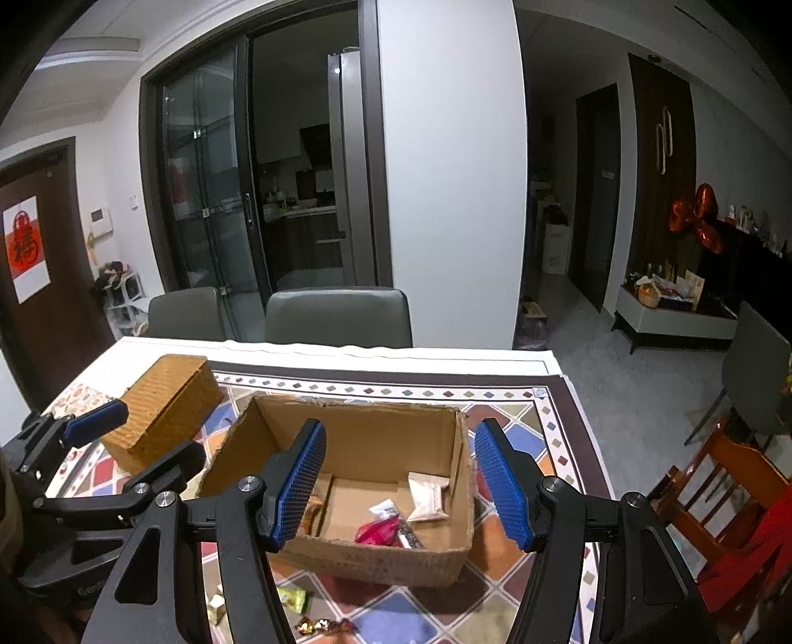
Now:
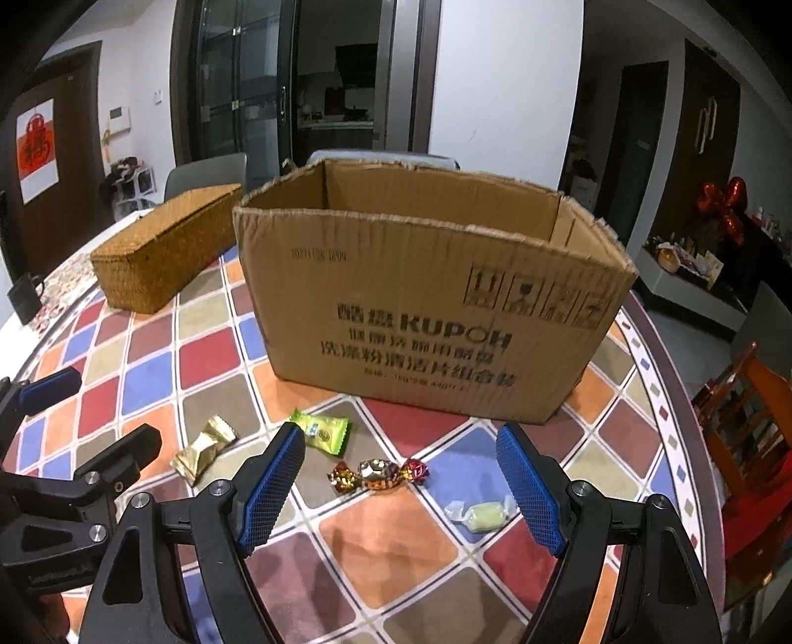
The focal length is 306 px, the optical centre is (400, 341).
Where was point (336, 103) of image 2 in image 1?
[308, 187]
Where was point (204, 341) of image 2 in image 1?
hidden
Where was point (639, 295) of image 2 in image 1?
[625, 334]
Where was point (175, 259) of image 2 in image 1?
[165, 442]
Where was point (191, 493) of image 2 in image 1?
[216, 629]
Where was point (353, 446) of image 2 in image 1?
[311, 606]
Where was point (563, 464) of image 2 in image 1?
[459, 619]
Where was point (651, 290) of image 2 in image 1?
[636, 328]
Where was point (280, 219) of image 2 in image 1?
hidden
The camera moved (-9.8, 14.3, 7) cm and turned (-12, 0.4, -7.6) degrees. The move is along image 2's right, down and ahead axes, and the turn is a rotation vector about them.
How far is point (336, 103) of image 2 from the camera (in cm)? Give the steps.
Same point in image 1: (308, 187)
Lens distortion: too large to triangulate
Depth by eye ≈ 276.6 cm
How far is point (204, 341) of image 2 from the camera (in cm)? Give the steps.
Same point in image 1: hidden, so can't triangulate
Depth by eye ≈ 27.4 cm
